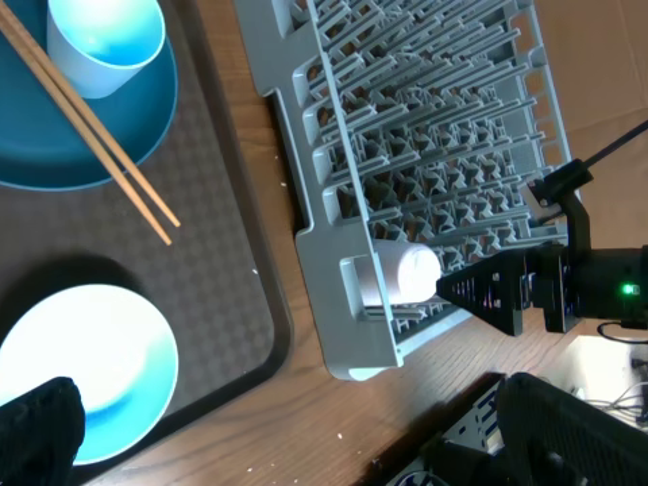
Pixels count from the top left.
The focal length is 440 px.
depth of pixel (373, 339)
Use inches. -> 16.7
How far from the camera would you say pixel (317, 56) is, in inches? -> 15.8
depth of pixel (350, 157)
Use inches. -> 15.8
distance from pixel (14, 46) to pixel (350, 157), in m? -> 0.277
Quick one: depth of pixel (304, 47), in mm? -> 409
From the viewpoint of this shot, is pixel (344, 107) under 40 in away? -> yep
